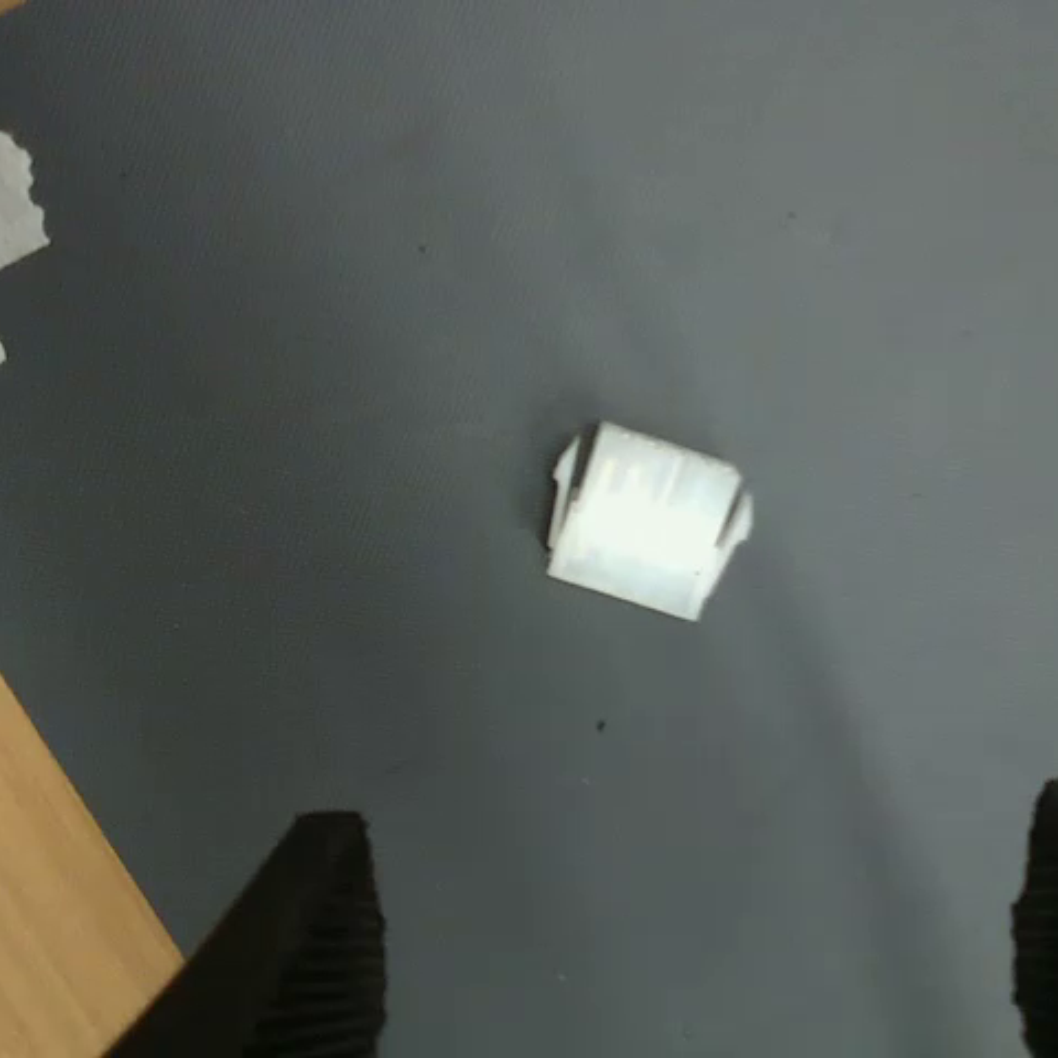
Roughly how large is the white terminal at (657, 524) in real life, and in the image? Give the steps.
Actual size ≈ 3.0 cm
Edges: (553, 490), (735, 551)
Apparent size = √((735 − 553)² + (551 − 490)²) = 192 px
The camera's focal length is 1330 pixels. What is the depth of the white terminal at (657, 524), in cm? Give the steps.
Depth = focal length × actual size / apparent size = 1330 × 3.0 / 192 = 20.8 cm
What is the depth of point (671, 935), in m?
0.229
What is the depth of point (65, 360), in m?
0.208
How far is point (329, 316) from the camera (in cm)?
20.7
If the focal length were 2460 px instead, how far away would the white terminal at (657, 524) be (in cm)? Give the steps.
Depth = focal length × actual size / apparent size = 2460 × 3.0 / 192 = 38.4 cm
